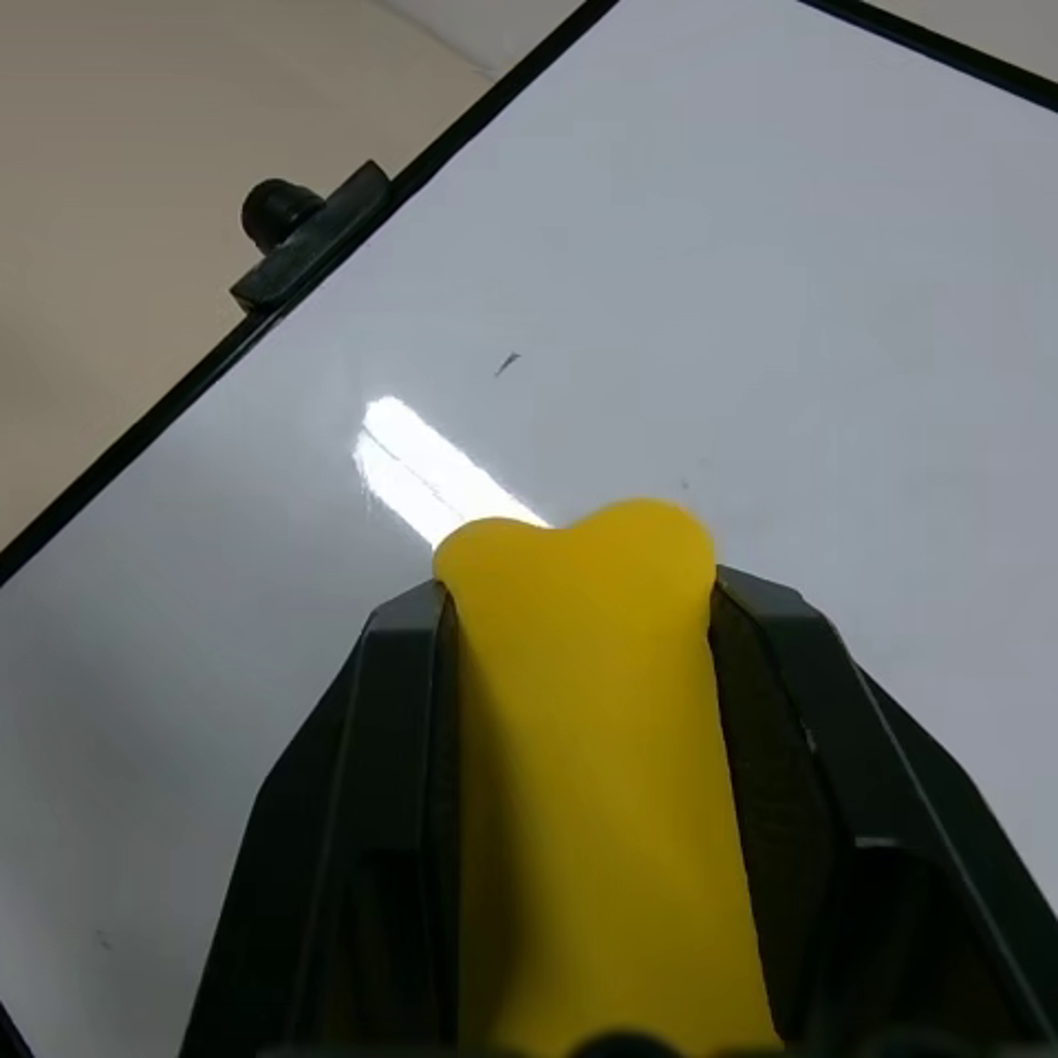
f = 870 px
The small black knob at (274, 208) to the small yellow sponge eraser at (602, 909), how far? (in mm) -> 116 millimetres
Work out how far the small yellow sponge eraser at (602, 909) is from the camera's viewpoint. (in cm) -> 8.3 centimetres
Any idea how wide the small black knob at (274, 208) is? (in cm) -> 1.2 centimetres
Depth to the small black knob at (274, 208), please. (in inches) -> 5.6 inches
